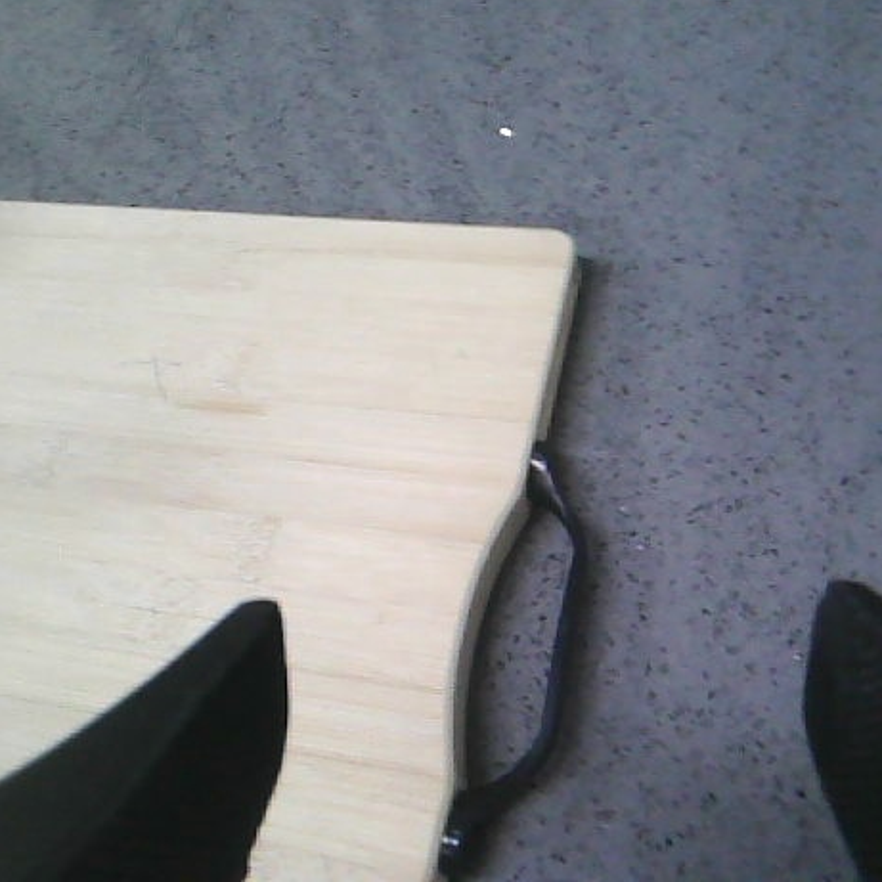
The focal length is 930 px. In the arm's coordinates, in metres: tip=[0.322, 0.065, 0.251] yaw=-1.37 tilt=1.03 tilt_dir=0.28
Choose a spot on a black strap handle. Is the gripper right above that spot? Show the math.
Black strap handle: at (481, 804)
Where the gripper would land: (637, 880)
Error right in the picture ~ -0.035 m
Error up in the picture ~ 0.014 m
Picture right, in the arm's axes = (cos(yaw), sin(yaw)) = (cos(-1.37), sin(-1.37)) = (0.199, -0.980)
Picture up, in the arm's axes = (-sin(yaw), cos(yaw)) = (0.980, 0.199)
Move = error right * picture right + error up * picture up = -0.035 * (0.199, -0.980) + 0.014 * (0.980, 0.199) = (0.007, 0.037) m
Goal = tip + move = (0.322, 0.065) + (0.007, 0.037) = (0.329, 0.102) m
Distance to move = sqrt(0.007**2 + 0.037**2) = 0.038 m
Lined up (within 0.02 m)? 0.038 >= 0.02, so no
